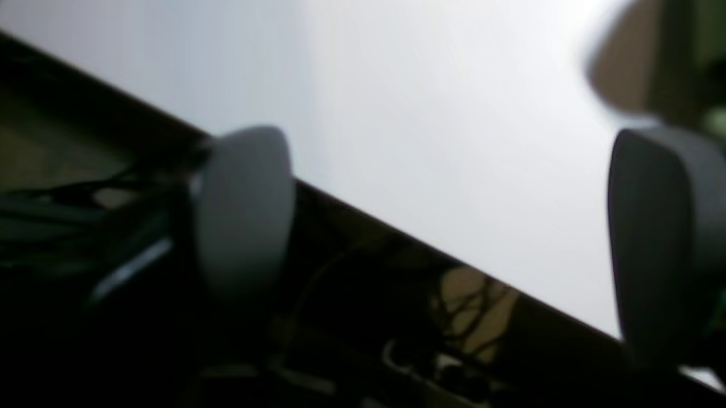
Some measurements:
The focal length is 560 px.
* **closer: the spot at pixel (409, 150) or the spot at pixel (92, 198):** The spot at pixel (409, 150).
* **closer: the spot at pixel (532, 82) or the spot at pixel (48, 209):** The spot at pixel (532, 82).
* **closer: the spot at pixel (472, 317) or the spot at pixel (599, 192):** The spot at pixel (599, 192).
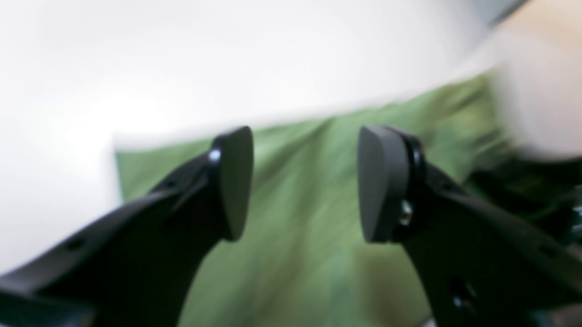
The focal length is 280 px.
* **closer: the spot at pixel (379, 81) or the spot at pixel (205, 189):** The spot at pixel (205, 189).
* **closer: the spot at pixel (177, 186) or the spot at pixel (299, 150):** The spot at pixel (177, 186).
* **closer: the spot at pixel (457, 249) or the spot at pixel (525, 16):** The spot at pixel (457, 249).
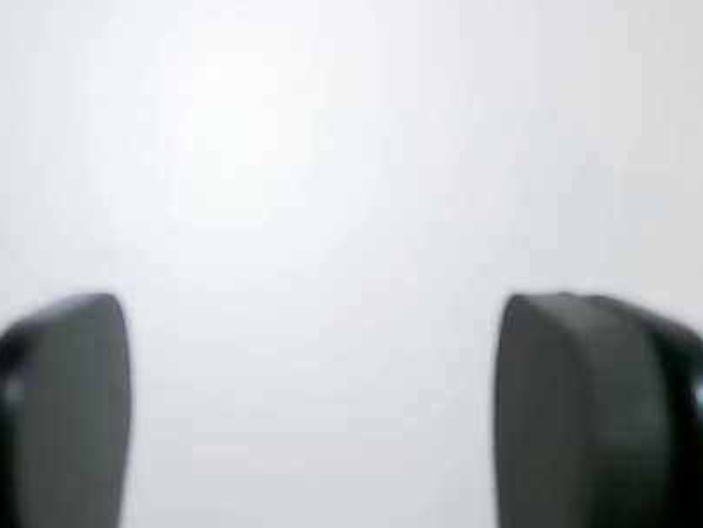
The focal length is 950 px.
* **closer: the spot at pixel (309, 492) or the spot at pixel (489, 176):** The spot at pixel (309, 492).
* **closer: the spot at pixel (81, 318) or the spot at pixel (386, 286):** The spot at pixel (81, 318).
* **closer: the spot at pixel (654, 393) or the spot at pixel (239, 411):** The spot at pixel (654, 393).
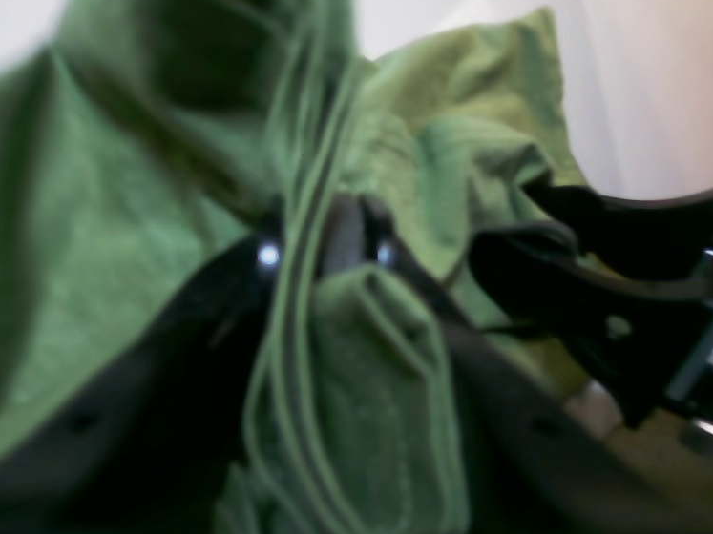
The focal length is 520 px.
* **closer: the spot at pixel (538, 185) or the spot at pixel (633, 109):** The spot at pixel (538, 185).
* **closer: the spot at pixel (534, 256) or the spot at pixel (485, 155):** The spot at pixel (534, 256).
